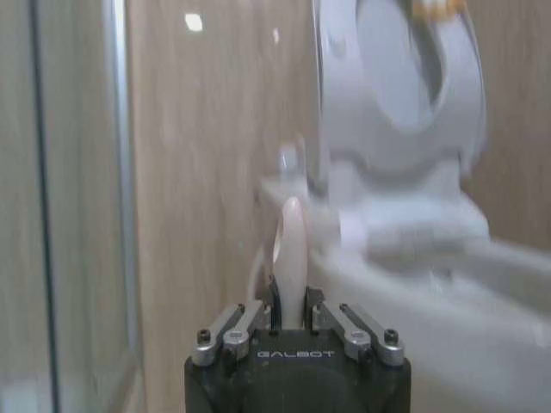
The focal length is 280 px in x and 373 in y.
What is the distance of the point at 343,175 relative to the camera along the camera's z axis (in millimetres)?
530

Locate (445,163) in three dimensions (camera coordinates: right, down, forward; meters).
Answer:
(0.352, -0.072, 0.576)

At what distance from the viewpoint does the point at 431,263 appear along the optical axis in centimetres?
54.8

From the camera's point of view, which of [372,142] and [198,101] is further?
[198,101]

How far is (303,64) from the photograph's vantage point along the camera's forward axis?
0.853m

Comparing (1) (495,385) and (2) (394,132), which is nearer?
(1) (495,385)

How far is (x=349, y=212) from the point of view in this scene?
530mm

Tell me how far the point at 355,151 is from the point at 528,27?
63.6cm

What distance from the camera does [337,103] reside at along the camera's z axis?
1.693 ft

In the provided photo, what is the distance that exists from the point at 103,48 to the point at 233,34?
33.4 centimetres

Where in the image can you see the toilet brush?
(291, 246)

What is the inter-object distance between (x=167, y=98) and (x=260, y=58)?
0.909 feet

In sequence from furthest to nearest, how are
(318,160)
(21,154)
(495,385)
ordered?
(21,154) → (318,160) → (495,385)

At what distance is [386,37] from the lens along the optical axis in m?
0.649

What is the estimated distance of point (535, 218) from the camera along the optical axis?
72.1cm

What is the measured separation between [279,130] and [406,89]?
35.0cm

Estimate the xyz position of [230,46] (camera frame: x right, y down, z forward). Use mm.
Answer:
(-130, -351, 798)

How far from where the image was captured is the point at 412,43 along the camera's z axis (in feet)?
2.134
